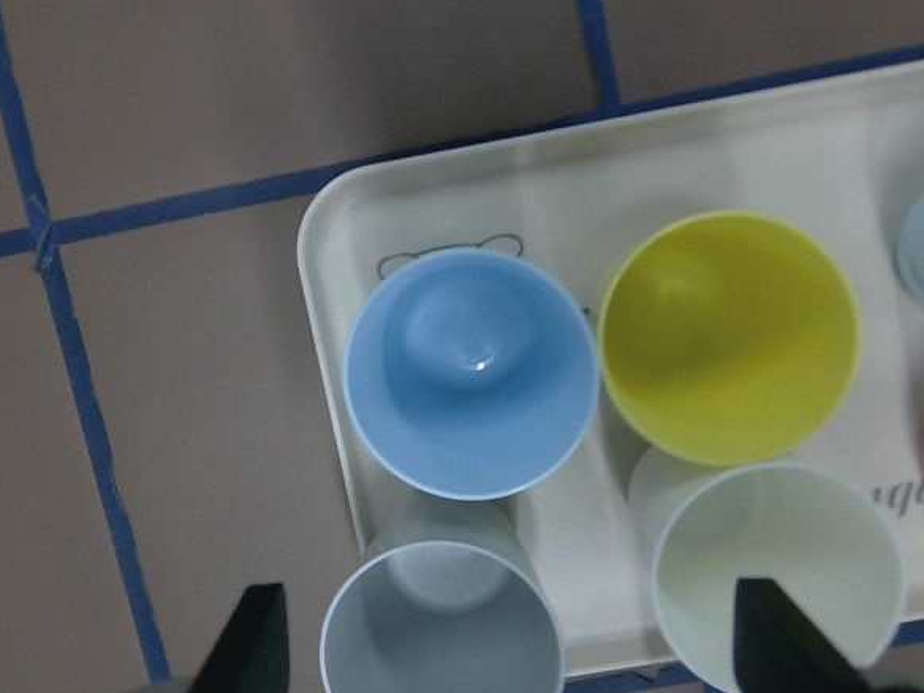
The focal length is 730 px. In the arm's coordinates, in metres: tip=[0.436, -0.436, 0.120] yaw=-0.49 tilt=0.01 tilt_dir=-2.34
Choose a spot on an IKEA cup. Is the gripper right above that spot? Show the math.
IKEA cup: pixel (470, 369)
Where the gripper would land: (492, 511)
Error right in the picture ≈ -0.004 m
Error up in the picture ≈ 0.029 m
Picture right, in the arm's axes = (cos(yaw), sin(yaw)) = (cos(-0.49), sin(-0.49)) = (0.882, -0.471)
Picture up, in the arm's axes = (-sin(yaw), cos(yaw)) = (0.471, 0.882)
Move = error right × picture right + error up × picture up = -0.004 × (0.882, -0.471) + 0.029 × (0.471, 0.882) = (0.010, 0.027) m
New position = tip + move = (0.436, -0.436) + (0.010, 0.027) = (0.446, -0.409) m
Length of the move = √(0.010² + 0.027²) = 0.029 m
Lined up (within 0.02 m)? 0.029 ≥ 0.02, so no
